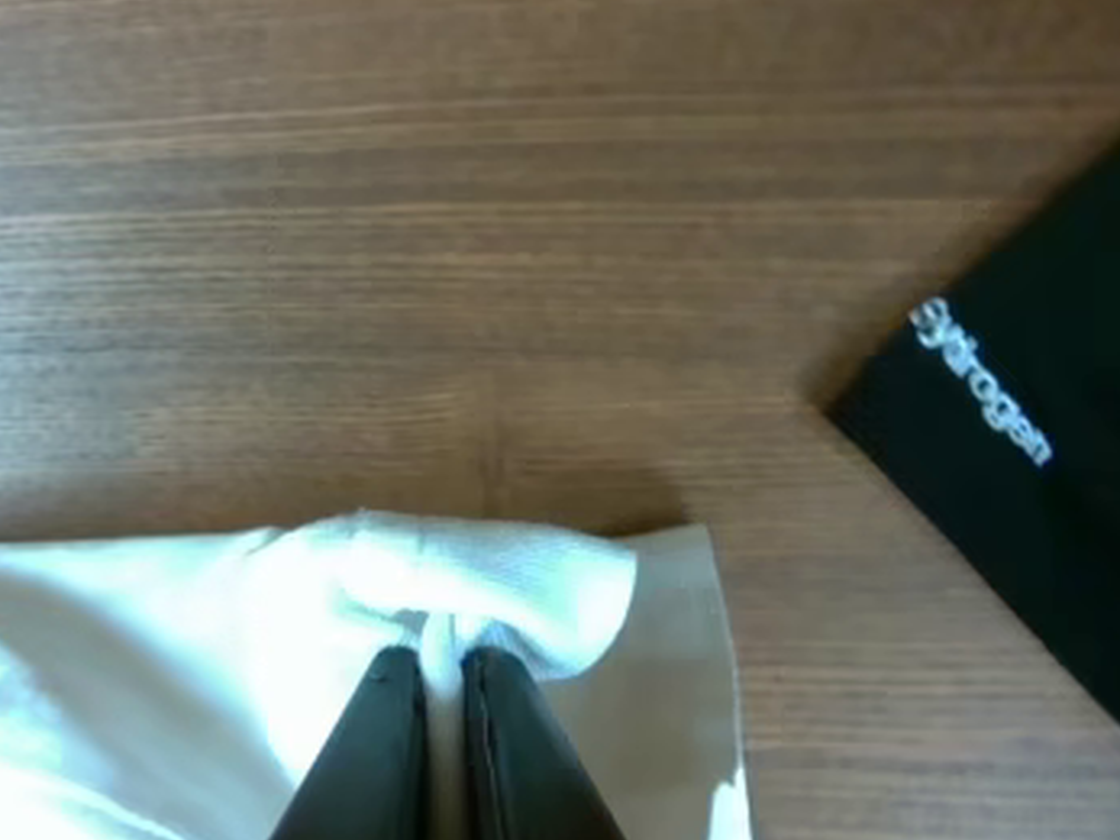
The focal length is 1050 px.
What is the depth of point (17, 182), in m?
0.287
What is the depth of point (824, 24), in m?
0.266
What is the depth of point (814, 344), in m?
0.265
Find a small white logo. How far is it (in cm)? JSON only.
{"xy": [944, 337], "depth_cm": 25.3}
